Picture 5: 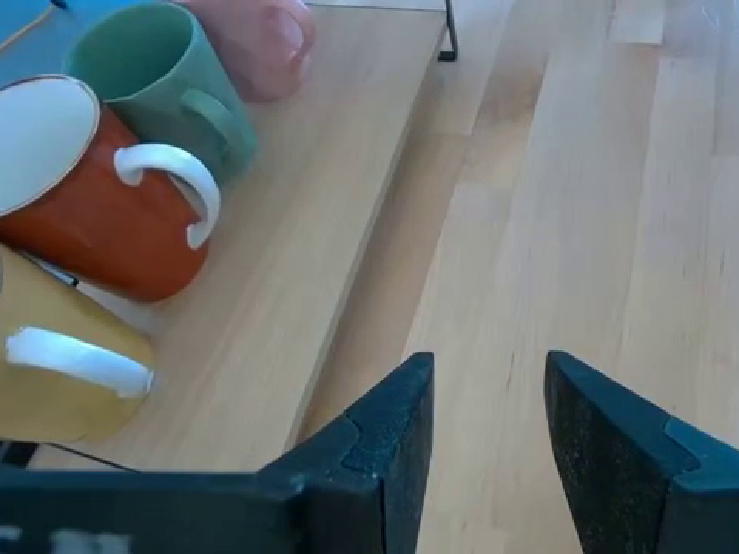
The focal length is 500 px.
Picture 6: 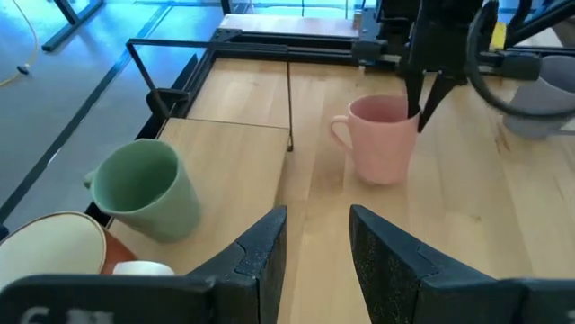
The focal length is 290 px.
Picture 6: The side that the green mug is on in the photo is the left.
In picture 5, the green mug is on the left.
